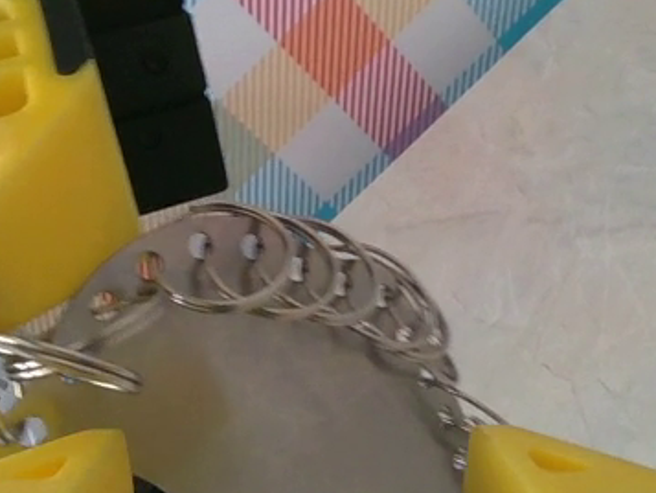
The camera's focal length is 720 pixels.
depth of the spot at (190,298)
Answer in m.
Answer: The camera is 0.104 m from the spot at (190,298).
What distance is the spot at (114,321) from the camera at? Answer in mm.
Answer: Close to 101 mm.
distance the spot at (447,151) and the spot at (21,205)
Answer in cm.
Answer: Close to 63.3 cm.
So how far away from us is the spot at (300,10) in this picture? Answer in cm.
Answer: 73.1 cm from the camera.
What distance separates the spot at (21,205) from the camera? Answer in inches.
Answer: The depth is 3.5 in.
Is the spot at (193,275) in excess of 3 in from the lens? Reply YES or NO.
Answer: YES
